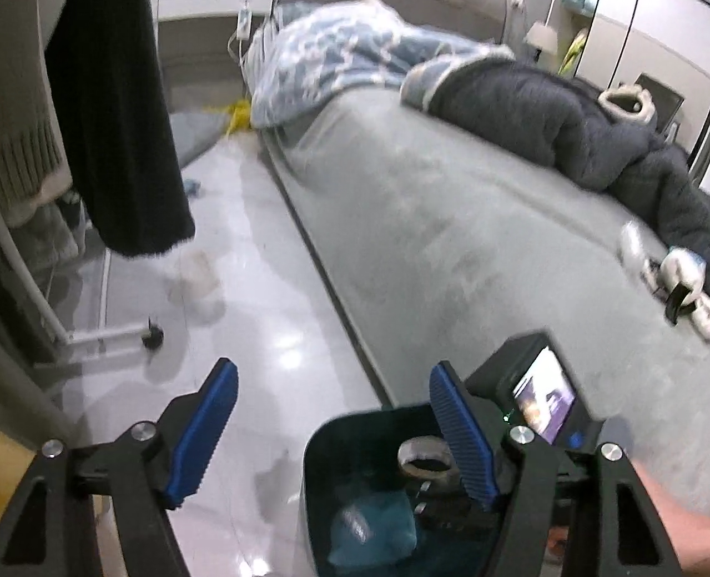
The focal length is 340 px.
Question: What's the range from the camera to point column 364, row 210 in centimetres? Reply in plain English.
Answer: Point column 364, row 210 sits about 54.6 cm away.

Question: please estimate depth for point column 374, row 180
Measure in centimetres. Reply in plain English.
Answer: About 51.5 cm from the camera.

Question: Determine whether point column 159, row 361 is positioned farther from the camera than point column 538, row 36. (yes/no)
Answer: No

